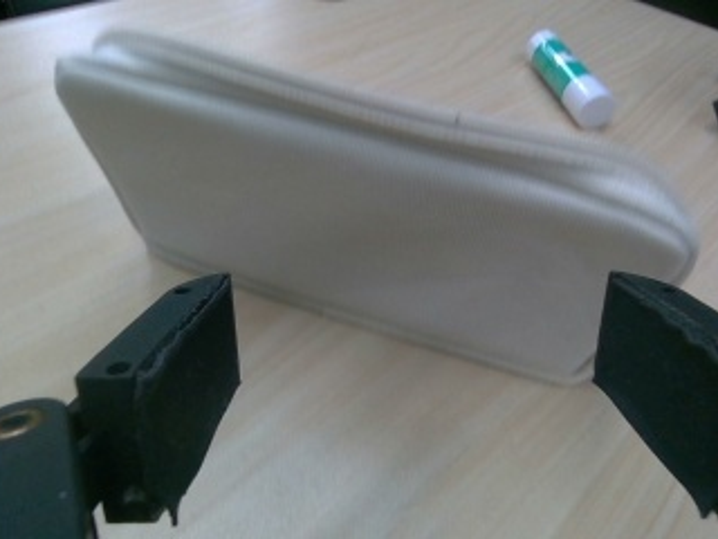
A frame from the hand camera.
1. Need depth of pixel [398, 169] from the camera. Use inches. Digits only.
5.5
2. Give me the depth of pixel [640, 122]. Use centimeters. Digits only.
33.5
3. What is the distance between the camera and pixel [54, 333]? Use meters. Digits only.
0.208
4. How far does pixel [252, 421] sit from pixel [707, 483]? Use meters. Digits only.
0.154
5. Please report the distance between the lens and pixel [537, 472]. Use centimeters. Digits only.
17.8
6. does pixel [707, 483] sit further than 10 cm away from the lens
nope
